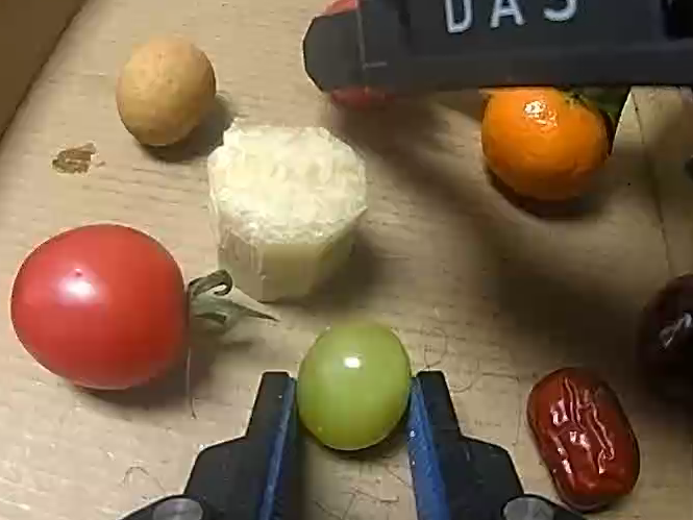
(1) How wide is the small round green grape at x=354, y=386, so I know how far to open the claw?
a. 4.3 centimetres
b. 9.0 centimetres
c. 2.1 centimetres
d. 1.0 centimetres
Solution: c. 2.1 centimetres
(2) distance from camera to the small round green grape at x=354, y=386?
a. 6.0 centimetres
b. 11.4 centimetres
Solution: b. 11.4 centimetres
